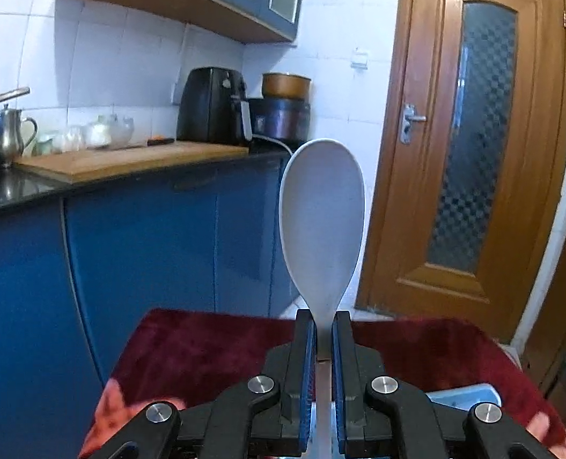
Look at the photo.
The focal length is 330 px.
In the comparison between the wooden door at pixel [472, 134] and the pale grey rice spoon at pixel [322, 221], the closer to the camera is the pale grey rice spoon.
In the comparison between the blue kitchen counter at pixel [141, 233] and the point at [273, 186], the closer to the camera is the blue kitchen counter at pixel [141, 233].
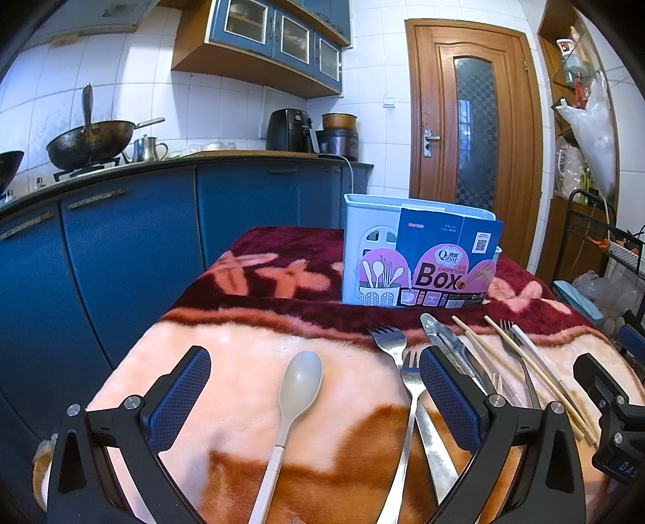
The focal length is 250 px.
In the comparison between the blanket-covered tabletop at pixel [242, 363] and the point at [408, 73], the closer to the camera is the blanket-covered tabletop at pixel [242, 363].
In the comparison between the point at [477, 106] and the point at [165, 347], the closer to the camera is the point at [165, 347].
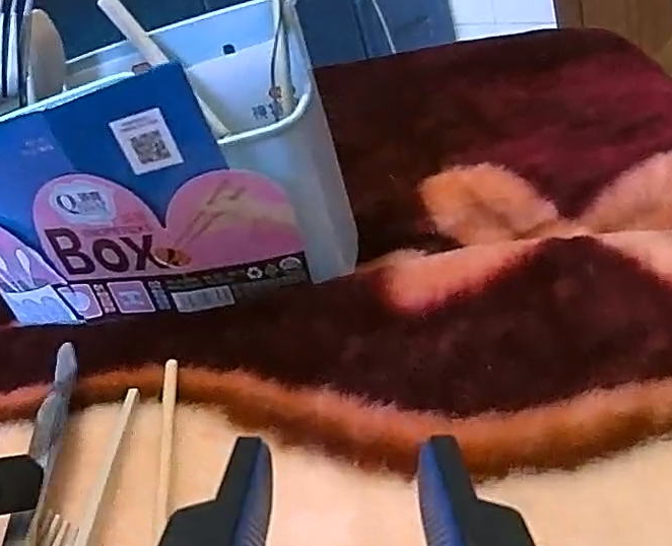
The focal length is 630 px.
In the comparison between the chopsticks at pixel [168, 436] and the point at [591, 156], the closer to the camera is the chopsticks at pixel [168, 436].
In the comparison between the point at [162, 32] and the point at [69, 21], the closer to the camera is the point at [162, 32].
